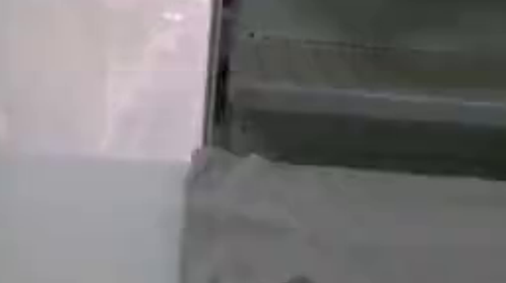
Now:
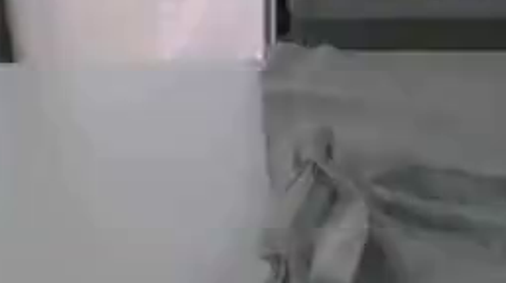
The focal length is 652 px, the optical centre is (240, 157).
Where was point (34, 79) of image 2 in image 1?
out of view
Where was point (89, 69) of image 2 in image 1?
[7, 159]
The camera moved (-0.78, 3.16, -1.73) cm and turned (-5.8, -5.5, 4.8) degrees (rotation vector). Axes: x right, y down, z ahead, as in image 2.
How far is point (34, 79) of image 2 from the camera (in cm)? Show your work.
In image 1: out of view, so can't triangulate
Estimated depth ~ 46.8 cm
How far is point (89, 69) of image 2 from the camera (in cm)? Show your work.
In image 1: (7, 159)
Lens distortion: small
Without the rotation = (7, 159) rotated by (5.8, 5.5, -4.8) degrees = (73, 110)
Parallax in y = 110 - 69 = 41 px
Pixels from centre = 110 - 157 = -47 px
Depth = (focal length * move down - pixels from centre * move ahead) / parallax = (652 * 3.16 - (-47) * (-1.73)) / 41 = (2060.32 - 81.31) / 41 = 1979.01 / 41 = 48.3 cm
